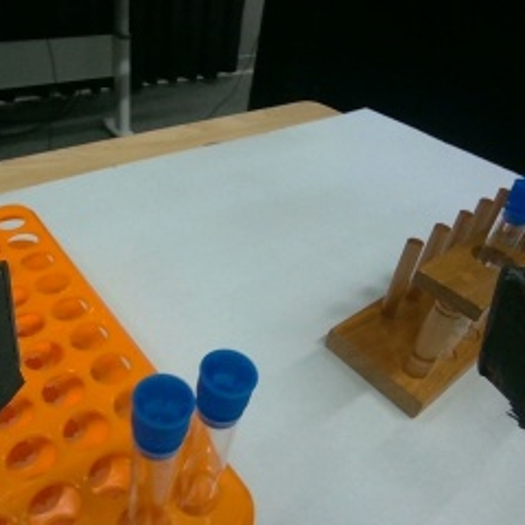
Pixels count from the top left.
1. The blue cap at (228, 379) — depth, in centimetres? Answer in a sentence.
In this image, the depth of the blue cap at (228, 379) is roughly 13.1 cm.
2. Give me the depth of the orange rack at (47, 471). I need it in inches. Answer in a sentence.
The orange rack at (47, 471) has a depth from the camera of 7.0 in.
